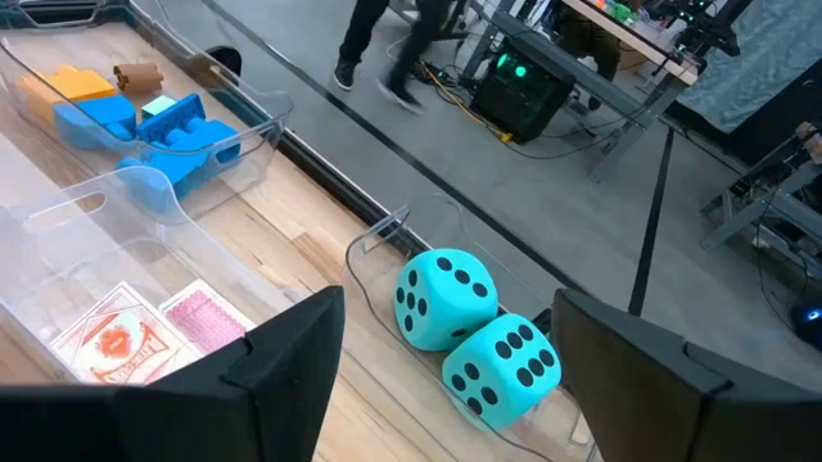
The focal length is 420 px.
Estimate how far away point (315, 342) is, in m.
0.083
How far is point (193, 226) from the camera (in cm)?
42.2
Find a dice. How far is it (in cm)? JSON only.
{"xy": [446, 290], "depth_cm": 39.5}
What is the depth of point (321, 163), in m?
0.550
